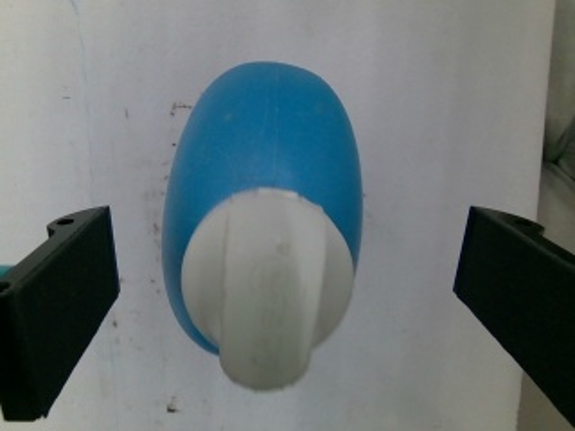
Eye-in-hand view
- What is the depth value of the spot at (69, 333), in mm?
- I'd say 75 millimetres.
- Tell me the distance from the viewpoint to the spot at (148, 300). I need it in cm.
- It's about 26.1 centimetres away.
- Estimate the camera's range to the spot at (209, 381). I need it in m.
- About 0.275 metres from the camera.
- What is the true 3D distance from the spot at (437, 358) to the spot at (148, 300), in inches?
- Around 8.3 inches.
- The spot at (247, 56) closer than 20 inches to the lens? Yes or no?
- Yes
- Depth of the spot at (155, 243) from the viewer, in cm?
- The camera is 25.6 centimetres from the spot at (155, 243).
